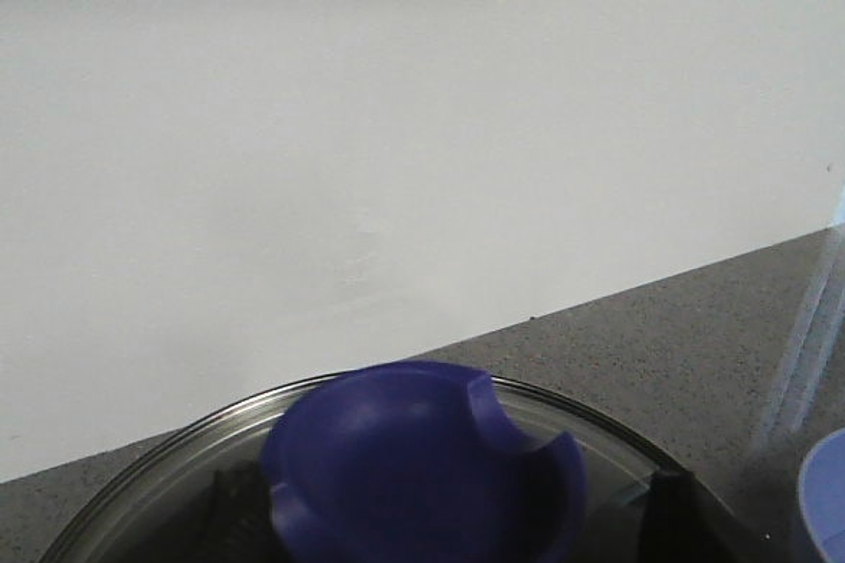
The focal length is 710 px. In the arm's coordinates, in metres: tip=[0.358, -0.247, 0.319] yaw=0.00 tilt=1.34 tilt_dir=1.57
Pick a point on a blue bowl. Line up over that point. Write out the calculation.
Blue bowl: at (418, 504)
Going straight down, the gripper lands at: (455, 552)
Error right in the image ≈ -0.007 m
Error up in the image ≈ 0.010 m
Image right, in the arm's axes = (cos(yaw), sin(yaw)) = (cos(0.00), sin(0.00)) = (1.000, 0.000)
Image up, in the arm's axes = (-sin(yaw), cos(yaw)) = (0.000, 1.000)
Move = error right · image right + error up · image up = -0.007 · (1.000, 0.000) + 0.010 · (0.000, 1.000) = (-0.007, 0.010) m
Goal = tip + move = (0.358, -0.247) + (-0.007, 0.010) = (0.351, -0.237) m
Distance to move = √((-0.007)² + 0.010²) = 0.012 m
Lined up to begin with (within 0.02 m)? 0.012 < 0.02, so yes
